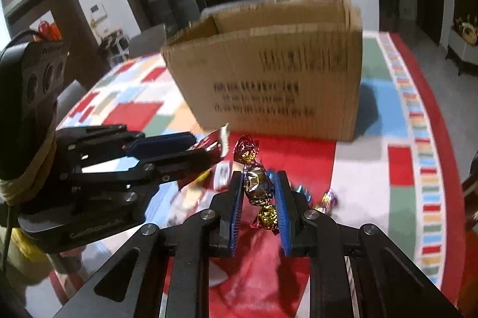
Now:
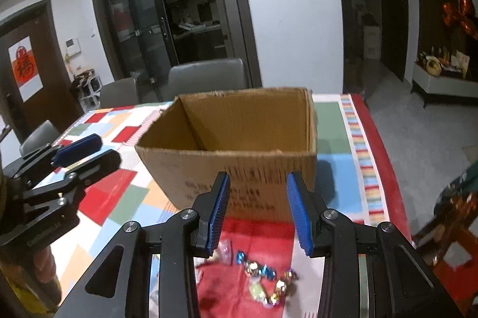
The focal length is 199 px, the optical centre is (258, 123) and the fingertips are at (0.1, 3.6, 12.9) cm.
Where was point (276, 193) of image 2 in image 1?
[318, 89]
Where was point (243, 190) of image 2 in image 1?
[280, 85]
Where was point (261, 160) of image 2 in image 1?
[302, 36]
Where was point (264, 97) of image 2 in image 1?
[302, 6]
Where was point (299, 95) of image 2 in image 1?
[338, 6]
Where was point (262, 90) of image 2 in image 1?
[299, 1]
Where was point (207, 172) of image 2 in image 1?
[239, 64]
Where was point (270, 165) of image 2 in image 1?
[312, 44]
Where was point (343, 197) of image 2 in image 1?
[386, 120]
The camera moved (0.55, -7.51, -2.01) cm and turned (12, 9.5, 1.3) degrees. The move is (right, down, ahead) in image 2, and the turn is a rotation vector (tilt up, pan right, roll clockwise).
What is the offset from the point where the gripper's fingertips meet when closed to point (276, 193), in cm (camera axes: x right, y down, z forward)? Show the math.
In image 1: (318, 89)
Lens distortion: too large to triangulate
Depth by eye ≈ 21.7 cm
Right of the camera ≈ 2.0 cm
Down from the camera ≈ 8.0 cm
From the fingertips = (right, down, depth) − fingertips = (2.0, 8.0, 21.7) − (0.1, 3.6, 12.9) = (1.9, 4.4, 8.8) cm
Between the fingers? no
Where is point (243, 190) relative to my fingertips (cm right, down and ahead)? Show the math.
In image 1: (280, 85)
Lens distortion: small
With the camera's turn undone = (280, 85) rotated by (-12, -9.5, -1.3) degrees = (246, 127)
Parallax in y = 127 − 190 = -63 px
Pixels from centre = 127 − 123 = 4 px
Depth = (focal length × move down − pixels from centre × move ahead) / parallax = (199 × (-7.51) − 4 × (-2.01)) / (-63) = (-1494.49 − (-8.04)) / (-63) = -1486.45 / (-63) = 23.6 cm
Right of the camera ≈ -1.9 cm
Down from the camera ≈ 8.4 cm
From the fingertips = (right, down, depth) − fingertips = (-1.9, 8.4, 23.6) − (0.1, 3.6, 12.9) = (-2.0, 4.8, 10.7) cm
Between the fingers? no
